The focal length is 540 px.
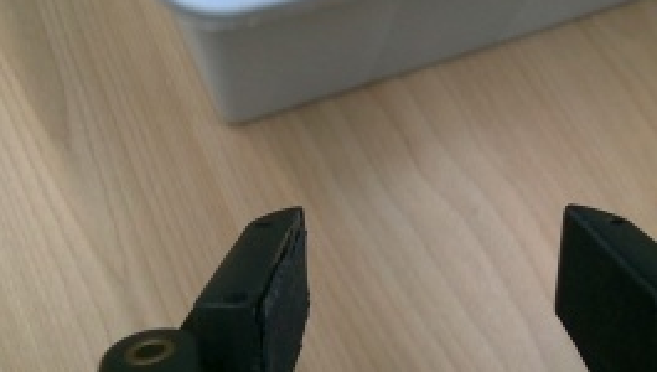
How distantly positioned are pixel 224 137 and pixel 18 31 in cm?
7.9

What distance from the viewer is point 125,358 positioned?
6.5cm

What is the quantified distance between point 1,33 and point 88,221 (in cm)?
7.4

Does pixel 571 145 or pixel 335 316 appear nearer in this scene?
pixel 335 316

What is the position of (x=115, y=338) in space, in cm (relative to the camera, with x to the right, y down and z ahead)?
(-6.5, 4.7, 17.2)

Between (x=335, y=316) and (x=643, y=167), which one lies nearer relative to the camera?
(x=335, y=316)

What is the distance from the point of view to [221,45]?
0.144m

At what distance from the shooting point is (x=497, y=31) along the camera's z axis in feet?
0.683

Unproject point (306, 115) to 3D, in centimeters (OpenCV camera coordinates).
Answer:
(-0.8, -2.6, 20.4)

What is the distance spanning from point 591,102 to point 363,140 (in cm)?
10.3

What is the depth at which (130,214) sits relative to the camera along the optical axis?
0.185 metres

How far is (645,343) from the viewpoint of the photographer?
2.64 inches

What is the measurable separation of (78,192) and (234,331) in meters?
0.136

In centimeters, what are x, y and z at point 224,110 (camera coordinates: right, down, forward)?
(-3.4, -2.5, 18.7)

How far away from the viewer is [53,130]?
0.191m

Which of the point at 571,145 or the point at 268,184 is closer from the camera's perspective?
the point at 268,184

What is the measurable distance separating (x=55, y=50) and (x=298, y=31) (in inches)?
3.89

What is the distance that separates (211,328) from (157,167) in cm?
13.1

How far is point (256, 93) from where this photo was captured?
0.585 feet

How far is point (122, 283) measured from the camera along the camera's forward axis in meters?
0.178

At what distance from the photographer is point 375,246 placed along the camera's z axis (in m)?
0.191
